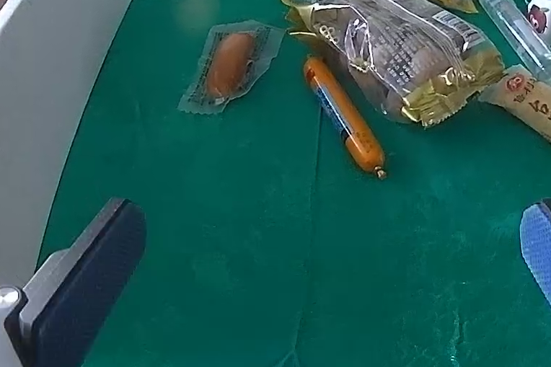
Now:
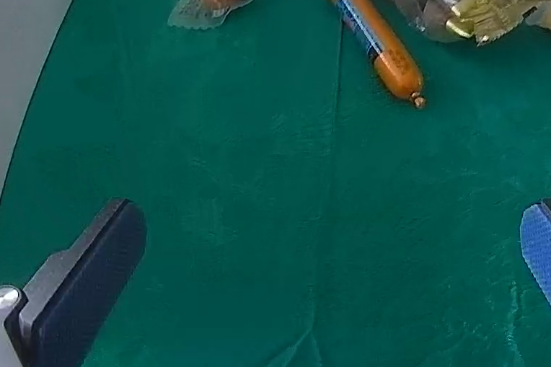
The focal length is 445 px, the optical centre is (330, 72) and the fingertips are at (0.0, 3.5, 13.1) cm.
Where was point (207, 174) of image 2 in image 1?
[214, 233]
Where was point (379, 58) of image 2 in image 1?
[349, 139]
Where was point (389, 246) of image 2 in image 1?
[356, 287]
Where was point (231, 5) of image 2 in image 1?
[230, 95]
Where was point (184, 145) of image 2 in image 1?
[195, 210]
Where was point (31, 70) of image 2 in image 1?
[62, 143]
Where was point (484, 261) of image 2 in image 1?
[433, 299]
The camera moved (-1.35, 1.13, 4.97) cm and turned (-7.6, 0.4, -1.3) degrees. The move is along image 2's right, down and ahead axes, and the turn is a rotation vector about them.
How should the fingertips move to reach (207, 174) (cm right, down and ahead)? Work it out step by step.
In image 1: (214, 233)
Lens distortion: too large to triangulate
Depth by eye ≈ 17.7 cm
Right of the camera ≈ -5.1 cm
Down from the camera ≈ 4.2 cm
From the fingertips = (right, down, depth) - fingertips = (-5.1, 4.2, 17.7) - (0.0, 3.5, 13.1) = (-5.1, 0.7, 4.6) cm
If I closed now, would that point be between the fingertips? no
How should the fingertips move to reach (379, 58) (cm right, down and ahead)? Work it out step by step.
In image 1: (349, 139)
Lens distortion: small
Without the rotation = (349, 139) rotated by (7.6, -0.4, 1.3) degrees = (345, 80)
Parallax in x = 345 - 379 = -34 px
Pixels from centre = 345 - 330 = 15 px
Depth = (focal length × move right - pixels from centre × move ahead) / parallax = (445 × (-1.35) - 15 × 4.97) / (-34) = (-600.75 - 74.55) / (-34) = -675.3 / (-34) = 19.9 cm
Right of the camera = (x - centre x) × depth / focal length = (379 - 330) × 19.9 / 445 = 2.2 cm
Down from the camera = (y - centre y) × depth / focal length = (58 - 72) × 19.9 / 445 = -0.6 cm
From the fingertips = (right, down, depth) - fingertips = (2.2, -0.6, 19.9) - (0.0, 3.5, 13.1) = (2.2, -4.1, 6.8) cm
If I closed now, would that point be between the fingertips? no
